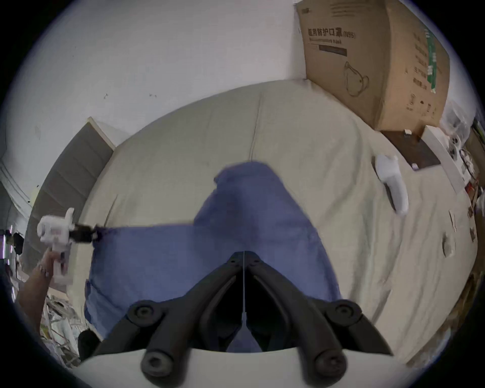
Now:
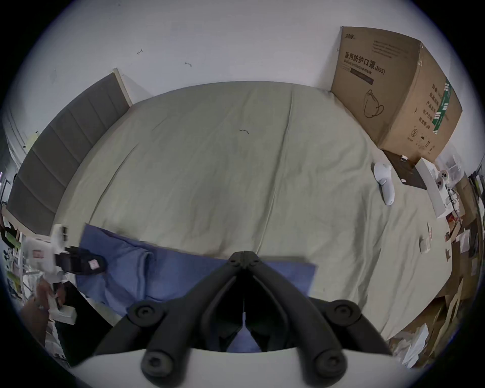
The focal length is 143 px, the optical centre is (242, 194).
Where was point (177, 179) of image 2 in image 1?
[145, 238]
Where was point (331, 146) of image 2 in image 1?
[313, 151]
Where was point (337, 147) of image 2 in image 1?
[322, 150]
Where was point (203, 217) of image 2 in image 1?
[169, 280]
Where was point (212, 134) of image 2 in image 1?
[173, 176]
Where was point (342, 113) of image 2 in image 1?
[324, 100]
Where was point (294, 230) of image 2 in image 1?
hidden
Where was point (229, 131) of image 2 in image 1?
[189, 168]
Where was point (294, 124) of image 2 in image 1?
[263, 135]
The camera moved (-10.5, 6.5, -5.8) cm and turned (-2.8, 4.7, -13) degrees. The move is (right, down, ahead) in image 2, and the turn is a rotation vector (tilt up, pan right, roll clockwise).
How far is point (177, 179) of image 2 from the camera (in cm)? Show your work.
In image 1: (145, 238)
Lens distortion: too large to triangulate
Estimated depth ≈ 30.8 cm
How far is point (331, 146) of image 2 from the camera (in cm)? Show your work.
In image 1: (313, 151)
Lens distortion: too large to triangulate
Estimated depth ≈ 34.9 cm
